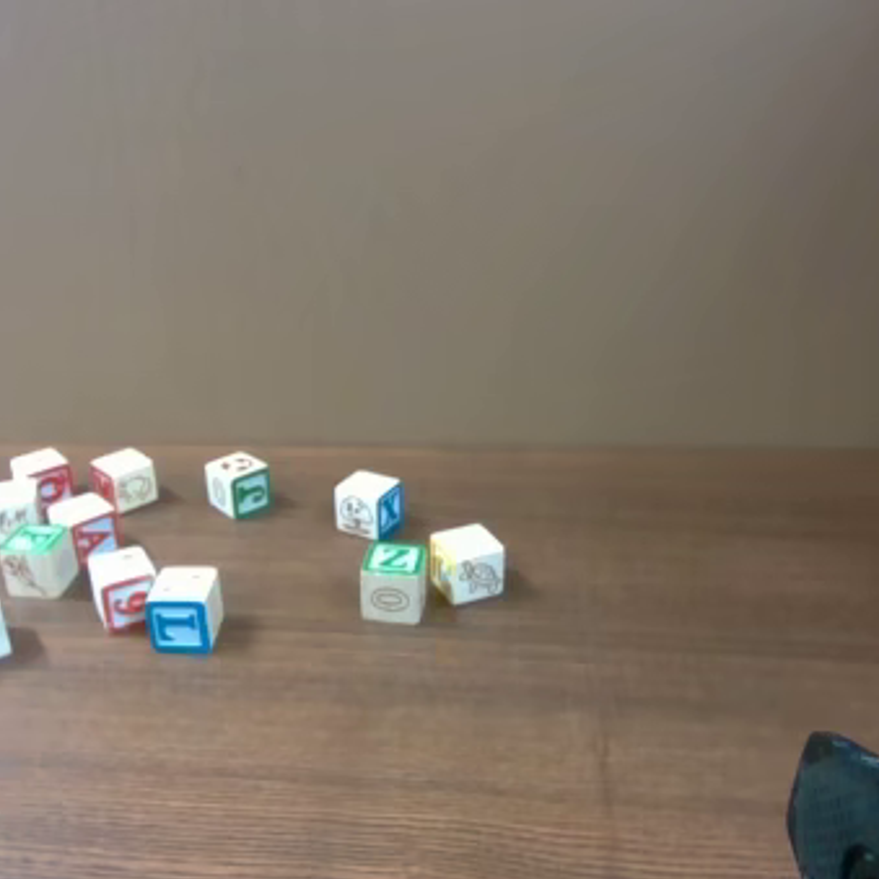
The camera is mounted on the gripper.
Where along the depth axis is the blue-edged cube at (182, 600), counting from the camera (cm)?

40.8 centimeters

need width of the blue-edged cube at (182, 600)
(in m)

0.036 meters

